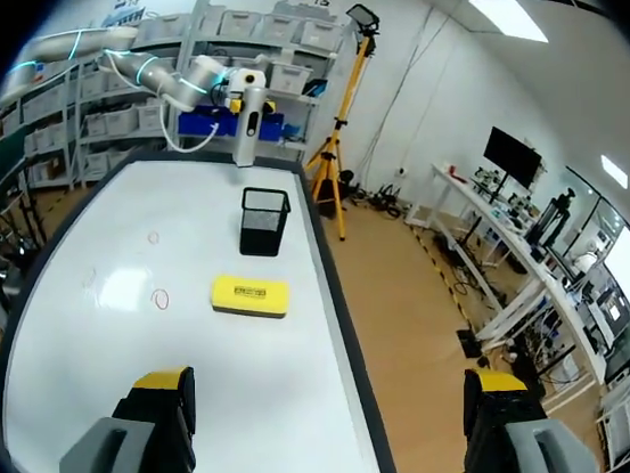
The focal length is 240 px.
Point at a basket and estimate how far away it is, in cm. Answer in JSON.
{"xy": [269, 211], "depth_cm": 36.2}
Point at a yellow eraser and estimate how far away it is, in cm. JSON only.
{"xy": [236, 295], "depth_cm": 31.3}
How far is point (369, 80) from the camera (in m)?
1.87
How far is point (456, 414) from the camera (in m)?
1.07
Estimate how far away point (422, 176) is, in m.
2.83
